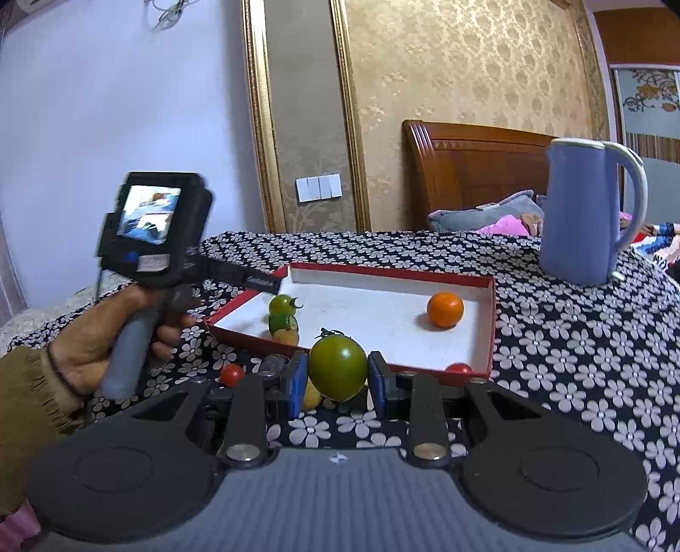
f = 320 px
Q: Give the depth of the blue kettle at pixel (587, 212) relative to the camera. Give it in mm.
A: 367 mm
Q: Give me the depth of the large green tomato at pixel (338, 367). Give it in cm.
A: 12.7 cm
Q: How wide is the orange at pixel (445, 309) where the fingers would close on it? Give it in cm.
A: 4.3 cm
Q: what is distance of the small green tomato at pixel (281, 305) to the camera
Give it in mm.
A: 373 mm
